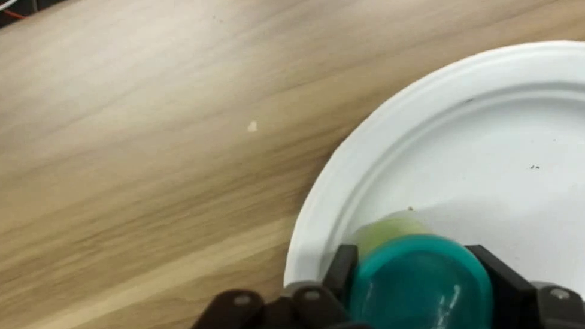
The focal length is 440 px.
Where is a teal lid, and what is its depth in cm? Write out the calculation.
Location: (424, 302)
Endpoints: (352, 284), (492, 298)
Size in the image = sqrt((492 - 352)**2 + (298 - 284)**2) = 141 px
Real size ~ 4.9 cm
Distance from the camera = focal length * real size / size in the image = 440 * 4.9 / 141 = 15.3 cm
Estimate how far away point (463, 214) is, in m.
0.209
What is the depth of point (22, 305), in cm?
21.1
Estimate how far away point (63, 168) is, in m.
0.195
